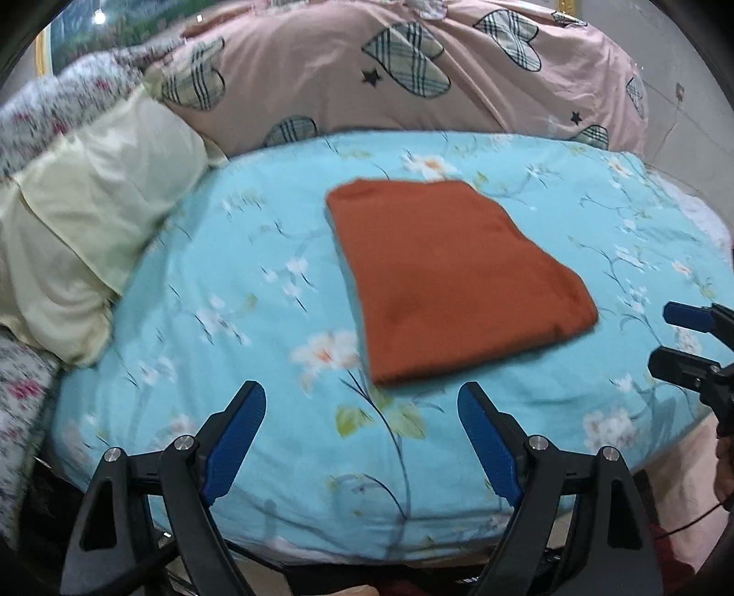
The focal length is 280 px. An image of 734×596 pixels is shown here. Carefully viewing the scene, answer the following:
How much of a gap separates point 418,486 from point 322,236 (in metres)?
0.32

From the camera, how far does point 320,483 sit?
0.18m

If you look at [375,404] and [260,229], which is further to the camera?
[260,229]

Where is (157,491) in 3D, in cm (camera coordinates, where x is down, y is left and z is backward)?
(5.8, 6.4, -5.6)

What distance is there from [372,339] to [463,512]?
15.4 centimetres

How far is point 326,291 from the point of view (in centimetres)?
30.4

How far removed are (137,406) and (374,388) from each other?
258 millimetres

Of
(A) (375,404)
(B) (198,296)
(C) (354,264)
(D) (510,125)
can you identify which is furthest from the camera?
(D) (510,125)

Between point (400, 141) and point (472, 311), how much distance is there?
464 millimetres

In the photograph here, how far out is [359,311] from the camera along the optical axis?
0.28 metres

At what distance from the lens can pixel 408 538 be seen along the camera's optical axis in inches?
5.78

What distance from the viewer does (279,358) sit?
252 mm

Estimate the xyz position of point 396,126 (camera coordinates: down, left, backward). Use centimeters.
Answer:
(-41.3, -8.1, -55.0)

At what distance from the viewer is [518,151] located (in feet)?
1.62

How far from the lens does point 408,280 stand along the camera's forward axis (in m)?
0.25

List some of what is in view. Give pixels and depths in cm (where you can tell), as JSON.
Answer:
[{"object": "blue floral bedsheet", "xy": [257, 284], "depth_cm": 32.5}, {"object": "pale yellow pillow", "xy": [92, 220]}, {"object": "rust-orange garment", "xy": [450, 275], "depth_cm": 25.5}]

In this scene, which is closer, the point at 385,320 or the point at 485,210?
the point at 385,320

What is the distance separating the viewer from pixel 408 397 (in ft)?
0.70
